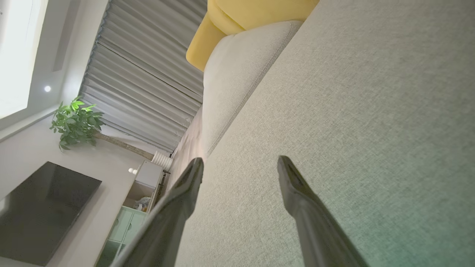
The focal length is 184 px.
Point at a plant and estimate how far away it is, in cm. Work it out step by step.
Pixel: (75, 122)
Edges: (73, 100), (79, 143)
Size in pixels = √((79 - 73)² + (143 - 100)²) = 43 px
Real size ≈ 70.2 cm
Depth = focal length × real size / size in pixels = 184 × 70.2 / 43 = 300.4 cm
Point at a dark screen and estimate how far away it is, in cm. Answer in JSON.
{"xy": [41, 211], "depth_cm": 189.1}
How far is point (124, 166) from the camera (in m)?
3.204
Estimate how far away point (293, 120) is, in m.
0.224
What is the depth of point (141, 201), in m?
2.687
